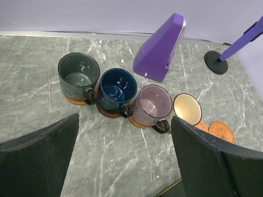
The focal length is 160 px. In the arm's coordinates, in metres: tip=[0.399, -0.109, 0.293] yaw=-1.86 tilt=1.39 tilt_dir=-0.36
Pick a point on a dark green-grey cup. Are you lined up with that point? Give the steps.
Dark green-grey cup: pixel (78, 73)
Going straight down, the gripper lands at: (90, 158)
Offset right in the image: about -0.061 m
Offset up in the image: about 0.203 m
Image right, in the arm's axes = (cos(yaw), sin(yaw)) = (cos(-1.86), sin(-1.86)) = (-0.285, -0.958)
Image up, in the arm's axes = (-sin(yaw), cos(yaw)) = (0.958, -0.285)
Move = offset right * image right + offset up * image up = -0.061 * (-0.285, -0.958) + 0.203 * (0.958, -0.285) = (0.212, 0.001) m
New position = tip + move = (0.399, -0.109) + (0.212, 0.001) = (0.611, -0.108) m
Distance to move = sqrt(0.212^2 + 0.001^2) = 0.212 m
Lined up (within 0.02 m)? 0.212 >= 0.02, so no
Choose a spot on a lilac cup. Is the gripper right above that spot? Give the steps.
Lilac cup: pixel (154, 103)
Going straight down, the gripper lands at: (90, 158)
Offset right in the image: about 0.152 m
Offset up in the image: about 0.152 m
Image right, in the arm's axes = (cos(yaw), sin(yaw)) = (cos(-1.86), sin(-1.86)) = (-0.285, -0.958)
Image up, in the arm's axes = (-sin(yaw), cos(yaw)) = (0.958, -0.285)
Move = offset right * image right + offset up * image up = 0.152 * (-0.285, -0.958) + 0.152 * (0.958, -0.285) = (0.102, -0.189) m
New position = tip + move = (0.399, -0.109) + (0.102, -0.189) = (0.501, -0.298) m
Distance to move = sqrt(0.102^2 + (-0.189)^2) = 0.215 m
Lined up (within 0.02 m)? 0.215 >= 0.02, so no
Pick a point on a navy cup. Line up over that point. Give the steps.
Navy cup: pixel (117, 88)
Going straight down, the gripper lands at: (90, 158)
Offset right in the image: about 0.045 m
Offset up in the image: about 0.180 m
Image right, in the arm's axes = (cos(yaw), sin(yaw)) = (cos(-1.86), sin(-1.86)) = (-0.285, -0.958)
Image up, in the arm's axes = (-sin(yaw), cos(yaw)) = (0.958, -0.285)
Move = offset right * image right + offset up * image up = 0.045 * (-0.285, -0.958) + 0.180 * (0.958, -0.285) = (0.160, -0.094) m
New position = tip + move = (0.399, -0.109) + (0.160, -0.094) = (0.559, -0.203) m
Distance to move = sqrt(0.160^2 + (-0.094)^2) = 0.186 m
Lined up already (within 0.02 m)? 0.186 >= 0.02, so no
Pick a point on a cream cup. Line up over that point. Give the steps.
Cream cup: pixel (187, 109)
Going straight down, the gripper lands at: (90, 158)
Offset right in the image: about 0.243 m
Offset up in the image: about 0.136 m
Image right, in the arm's axes = (cos(yaw), sin(yaw)) = (cos(-1.86), sin(-1.86)) = (-0.285, -0.958)
Image up, in the arm's axes = (-sin(yaw), cos(yaw)) = (0.958, -0.285)
Move = offset right * image right + offset up * image up = 0.243 * (-0.285, -0.958) + 0.136 * (0.958, -0.285) = (0.061, -0.272) m
New position = tip + move = (0.399, -0.109) + (0.061, -0.272) = (0.460, -0.381) m
Distance to move = sqrt(0.061^2 + (-0.272)^2) = 0.279 m
Lined up already (within 0.02 m)? 0.279 >= 0.02, so no
